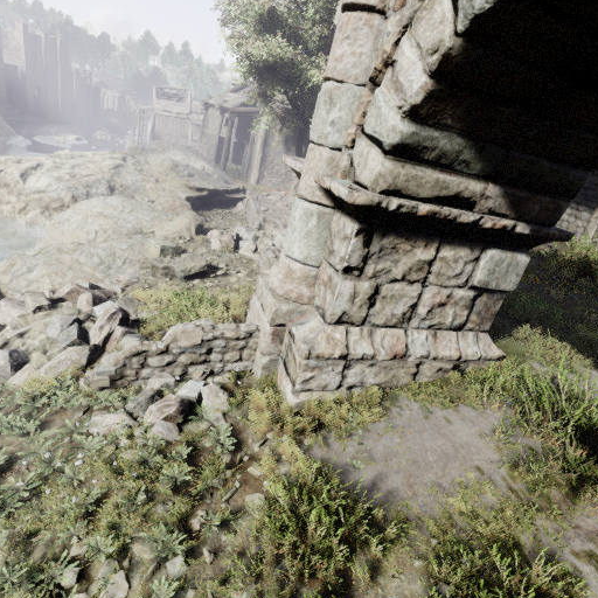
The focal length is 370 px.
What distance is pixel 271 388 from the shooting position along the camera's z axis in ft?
15.2

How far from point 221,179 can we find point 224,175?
375 centimetres

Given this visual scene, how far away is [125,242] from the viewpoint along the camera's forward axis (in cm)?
992

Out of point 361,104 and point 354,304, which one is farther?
point 354,304

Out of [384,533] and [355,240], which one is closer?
[384,533]

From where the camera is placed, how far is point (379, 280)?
4253 mm

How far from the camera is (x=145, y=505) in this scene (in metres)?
3.36

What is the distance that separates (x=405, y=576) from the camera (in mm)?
2891

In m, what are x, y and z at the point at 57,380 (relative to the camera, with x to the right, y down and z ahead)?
(-3.21, 1.08, 4.95)

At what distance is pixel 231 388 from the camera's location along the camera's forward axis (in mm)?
4929

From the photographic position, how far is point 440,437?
4.07m

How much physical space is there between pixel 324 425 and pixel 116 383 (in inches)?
105

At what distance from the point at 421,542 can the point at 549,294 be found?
7393 millimetres

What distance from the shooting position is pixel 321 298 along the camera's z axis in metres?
4.50

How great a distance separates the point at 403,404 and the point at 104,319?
4.66 meters

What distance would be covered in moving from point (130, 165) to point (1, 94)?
2242 inches

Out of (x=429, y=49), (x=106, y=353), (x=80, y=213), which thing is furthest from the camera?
(x=80, y=213)

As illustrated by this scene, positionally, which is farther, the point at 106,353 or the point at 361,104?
the point at 106,353

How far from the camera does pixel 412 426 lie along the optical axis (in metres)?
4.20

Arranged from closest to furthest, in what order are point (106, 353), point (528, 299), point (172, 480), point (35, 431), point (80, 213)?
point (172, 480) → point (35, 431) → point (106, 353) → point (528, 299) → point (80, 213)

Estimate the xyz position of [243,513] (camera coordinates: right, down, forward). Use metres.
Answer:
(-0.49, 1.91, 3.35)

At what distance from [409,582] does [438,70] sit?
153 inches

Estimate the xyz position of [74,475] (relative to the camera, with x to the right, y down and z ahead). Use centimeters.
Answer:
(-219, 172, 364)
